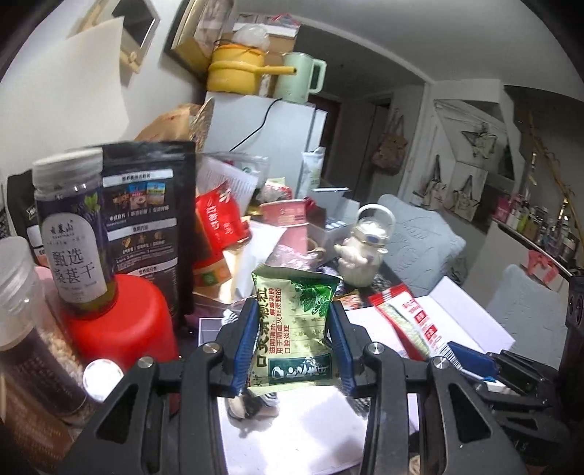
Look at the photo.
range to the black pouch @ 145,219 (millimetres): 200
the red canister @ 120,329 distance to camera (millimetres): 123
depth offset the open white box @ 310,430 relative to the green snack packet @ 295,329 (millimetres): 93
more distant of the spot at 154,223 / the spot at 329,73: spot at 329,73
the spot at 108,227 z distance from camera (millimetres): 167
